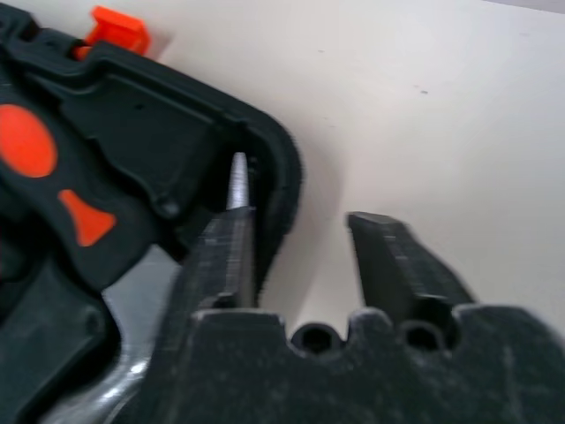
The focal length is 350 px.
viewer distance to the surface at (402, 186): 12.8 centimetres
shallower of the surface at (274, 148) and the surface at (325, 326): the surface at (325, 326)
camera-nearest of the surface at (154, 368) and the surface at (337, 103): the surface at (154, 368)
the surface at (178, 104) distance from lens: 12.8 centimetres
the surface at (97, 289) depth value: 10.9 centimetres
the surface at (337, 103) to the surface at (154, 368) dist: 11.5 centimetres
